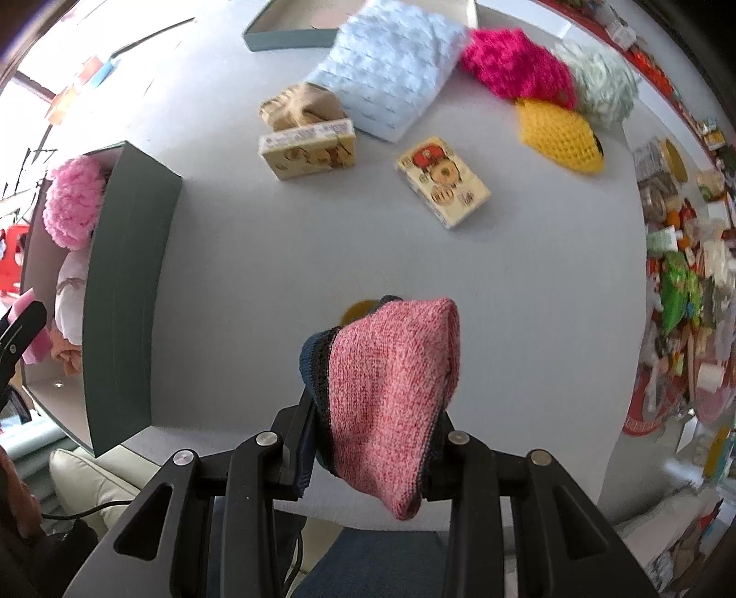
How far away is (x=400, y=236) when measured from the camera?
0.23 m

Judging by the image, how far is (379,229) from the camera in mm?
226

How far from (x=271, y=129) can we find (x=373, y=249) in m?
0.16

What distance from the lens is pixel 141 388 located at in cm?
22.0

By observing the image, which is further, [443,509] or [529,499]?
[443,509]

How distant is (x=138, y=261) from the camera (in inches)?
8.39

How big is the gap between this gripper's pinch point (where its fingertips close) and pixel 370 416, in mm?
47

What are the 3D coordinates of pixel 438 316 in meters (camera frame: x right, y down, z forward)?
(0.022, 0.000, 0.079)

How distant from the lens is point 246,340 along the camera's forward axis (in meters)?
0.23

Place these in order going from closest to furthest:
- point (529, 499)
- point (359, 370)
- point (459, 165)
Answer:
point (529, 499) → point (359, 370) → point (459, 165)

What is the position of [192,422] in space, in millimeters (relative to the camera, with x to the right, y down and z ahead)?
(-163, 102, 226)

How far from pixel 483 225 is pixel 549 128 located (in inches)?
6.29

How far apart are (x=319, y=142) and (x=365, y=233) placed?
85mm

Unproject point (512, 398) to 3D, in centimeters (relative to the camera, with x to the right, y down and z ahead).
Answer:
(14.4, 7.7, 23.3)

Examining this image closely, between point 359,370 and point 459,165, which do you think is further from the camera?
point 459,165

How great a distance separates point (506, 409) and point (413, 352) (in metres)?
0.21

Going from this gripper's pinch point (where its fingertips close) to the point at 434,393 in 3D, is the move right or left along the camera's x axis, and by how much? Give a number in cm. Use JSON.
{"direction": "right", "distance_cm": 1.9}

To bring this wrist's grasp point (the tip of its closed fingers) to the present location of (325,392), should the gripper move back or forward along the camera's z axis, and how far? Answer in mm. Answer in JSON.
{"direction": "back", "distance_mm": 41}

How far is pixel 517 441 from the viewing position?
0.23 m

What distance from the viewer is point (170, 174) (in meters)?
0.22

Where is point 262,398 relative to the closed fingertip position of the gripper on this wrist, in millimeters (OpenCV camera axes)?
(-86, 34, 99)

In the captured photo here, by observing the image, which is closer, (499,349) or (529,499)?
(529,499)

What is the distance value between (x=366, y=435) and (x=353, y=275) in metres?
0.16

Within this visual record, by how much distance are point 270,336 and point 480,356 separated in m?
0.18

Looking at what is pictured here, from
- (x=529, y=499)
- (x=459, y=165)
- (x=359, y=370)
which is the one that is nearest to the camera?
(x=529, y=499)

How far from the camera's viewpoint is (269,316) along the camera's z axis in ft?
0.75

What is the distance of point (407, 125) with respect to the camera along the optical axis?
0.730 feet
